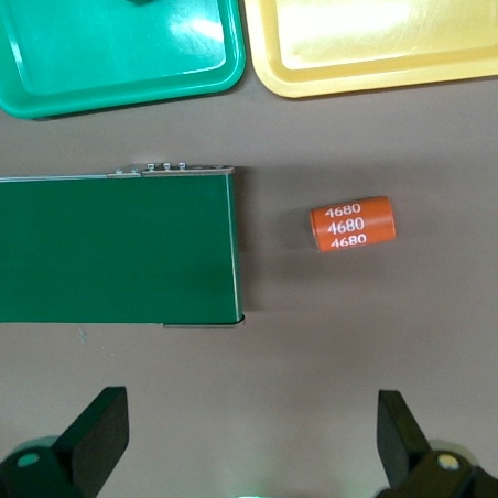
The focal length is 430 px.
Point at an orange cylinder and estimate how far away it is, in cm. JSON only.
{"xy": [359, 222], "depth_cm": 41.7}
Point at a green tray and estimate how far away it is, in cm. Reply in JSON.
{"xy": [65, 47], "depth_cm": 41.5}
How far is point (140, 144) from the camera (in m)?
0.44
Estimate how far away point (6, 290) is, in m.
0.43
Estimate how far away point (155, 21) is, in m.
0.40
